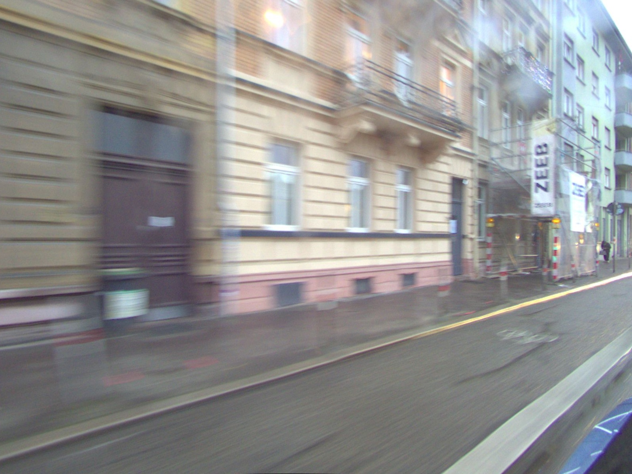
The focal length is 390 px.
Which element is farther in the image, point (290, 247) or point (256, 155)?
point (290, 247)

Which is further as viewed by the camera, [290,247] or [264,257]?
[290,247]

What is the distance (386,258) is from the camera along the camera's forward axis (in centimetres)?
1058

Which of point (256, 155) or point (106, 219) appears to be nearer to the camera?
point (106, 219)

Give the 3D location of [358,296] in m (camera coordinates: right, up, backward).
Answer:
(0.99, -1.35, -9.36)

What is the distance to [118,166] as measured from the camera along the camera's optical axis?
19.8 ft

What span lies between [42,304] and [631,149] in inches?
1455

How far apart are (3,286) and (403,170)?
10.1 m

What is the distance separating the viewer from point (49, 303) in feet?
17.0

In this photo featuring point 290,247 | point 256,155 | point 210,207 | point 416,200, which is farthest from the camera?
point 416,200

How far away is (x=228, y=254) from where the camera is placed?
7.09 m

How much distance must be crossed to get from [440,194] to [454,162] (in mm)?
1417

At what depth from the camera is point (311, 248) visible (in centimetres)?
860

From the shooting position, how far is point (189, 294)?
689 cm

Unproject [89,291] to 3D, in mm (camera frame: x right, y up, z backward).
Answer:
(-3401, -788, -5707)

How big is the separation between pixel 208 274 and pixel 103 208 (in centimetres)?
199

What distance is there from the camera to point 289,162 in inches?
346

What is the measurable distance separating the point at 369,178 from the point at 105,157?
6.49 m

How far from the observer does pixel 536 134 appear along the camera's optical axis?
44.1 ft

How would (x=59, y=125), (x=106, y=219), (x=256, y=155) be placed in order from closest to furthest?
1. (x=59, y=125)
2. (x=106, y=219)
3. (x=256, y=155)

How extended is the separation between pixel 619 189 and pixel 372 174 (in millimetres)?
28678

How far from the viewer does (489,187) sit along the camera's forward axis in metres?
15.3

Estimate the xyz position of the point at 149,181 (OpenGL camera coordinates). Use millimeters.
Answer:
(-2777, 886, -6384)
